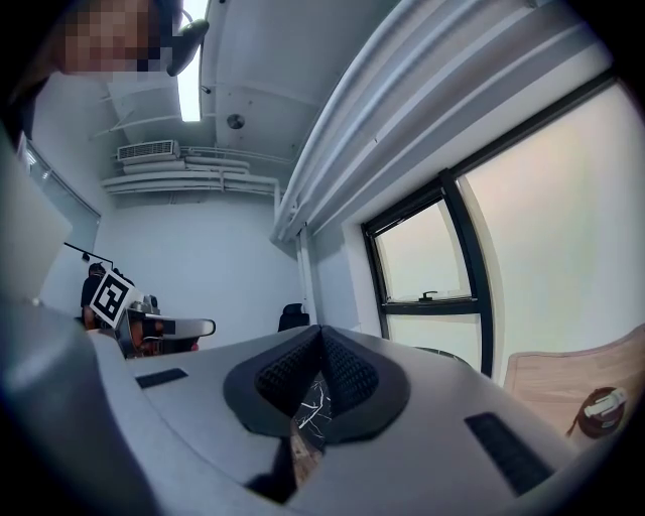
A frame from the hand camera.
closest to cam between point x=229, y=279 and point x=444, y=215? point x=444, y=215
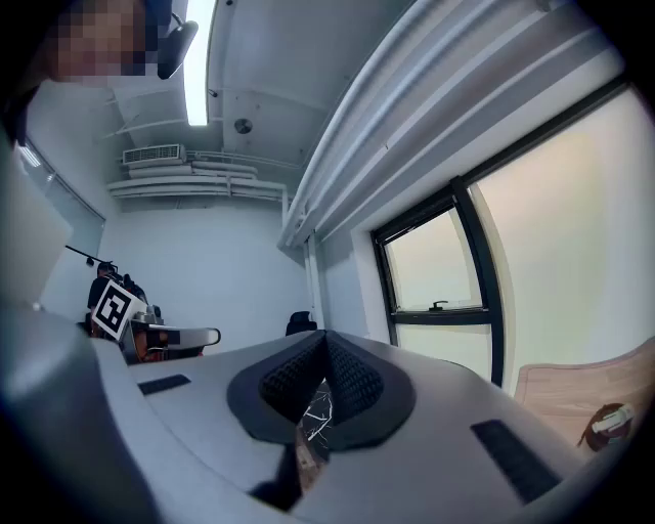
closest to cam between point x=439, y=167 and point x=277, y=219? point x=439, y=167
